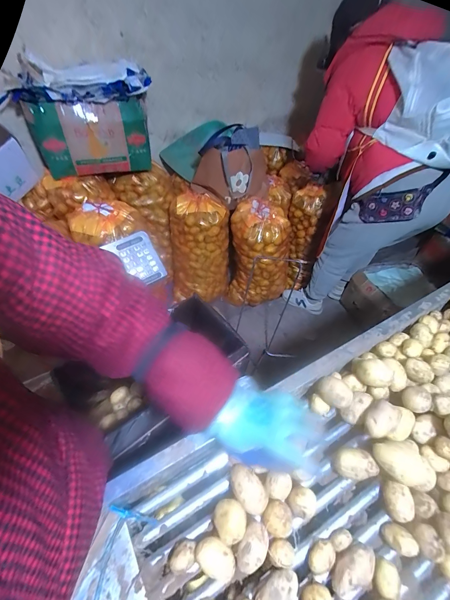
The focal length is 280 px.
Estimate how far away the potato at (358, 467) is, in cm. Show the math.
Opposite edges: (332, 467), (378, 467)
True size ≈ 7.2 cm
Size in the image = 378 − 332 = 46 px
Distance = focal length × true size / size in the image = 280 × 7.2 / 46 = 43.8 cm
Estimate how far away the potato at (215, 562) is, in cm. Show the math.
Opposite edges: (215, 536), (215, 580)
True size ≈ 5.9 cm
Size in the image = 580 − 536 = 44 px
Distance = focal length × true size / size in the image = 280 × 5.9 / 44 = 37.5 cm
